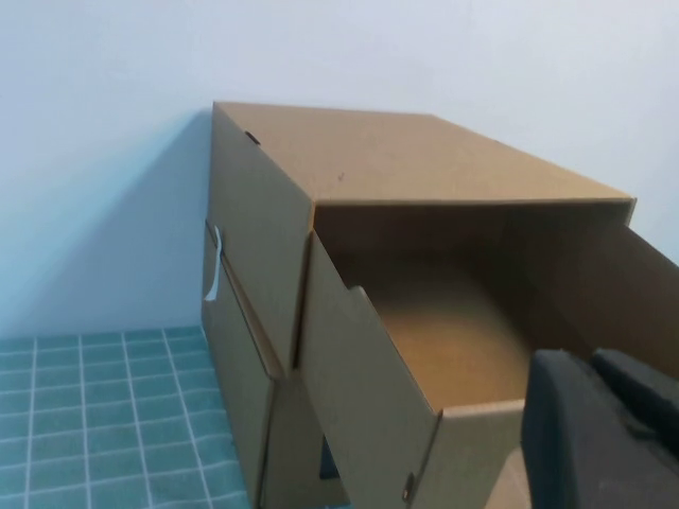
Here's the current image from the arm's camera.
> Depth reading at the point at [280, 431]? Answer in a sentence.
Relative to the camera, the point at [280, 431] sits at a depth of 19.0 inches.
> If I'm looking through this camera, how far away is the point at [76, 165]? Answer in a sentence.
From the lens, the point at [76, 165] is about 25.6 inches away.
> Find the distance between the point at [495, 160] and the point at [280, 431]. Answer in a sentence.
distance from the point at [495, 160] to the point at [280, 431] is roughly 11.0 inches
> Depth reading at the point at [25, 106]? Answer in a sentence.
Looking through the camera, the point at [25, 106] is about 24.0 inches away.
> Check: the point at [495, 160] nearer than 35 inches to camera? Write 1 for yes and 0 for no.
1
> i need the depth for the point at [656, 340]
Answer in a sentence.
The estimated depth of the point at [656, 340] from the camera is 17.4 inches.
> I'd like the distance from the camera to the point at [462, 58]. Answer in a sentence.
The camera is separated from the point at [462, 58] by 28.2 inches.
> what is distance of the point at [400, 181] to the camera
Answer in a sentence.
Seen from the camera, the point at [400, 181] lies at a depth of 17.7 inches.
